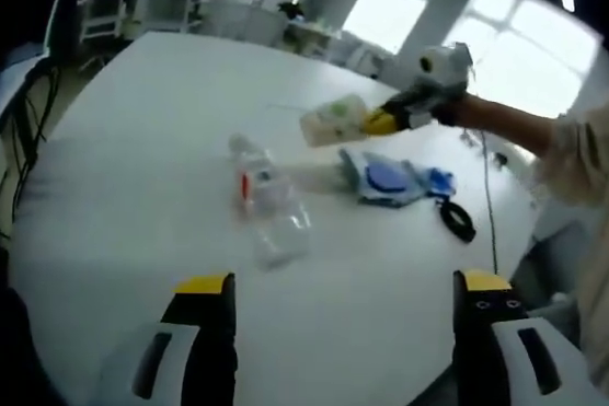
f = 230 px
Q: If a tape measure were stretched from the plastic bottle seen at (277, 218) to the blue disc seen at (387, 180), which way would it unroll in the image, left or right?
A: Right
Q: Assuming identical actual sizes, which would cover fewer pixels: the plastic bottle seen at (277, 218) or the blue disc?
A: The blue disc
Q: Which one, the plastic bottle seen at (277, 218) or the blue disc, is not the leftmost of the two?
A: The blue disc
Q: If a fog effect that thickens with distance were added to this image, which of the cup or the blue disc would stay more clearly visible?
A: The cup
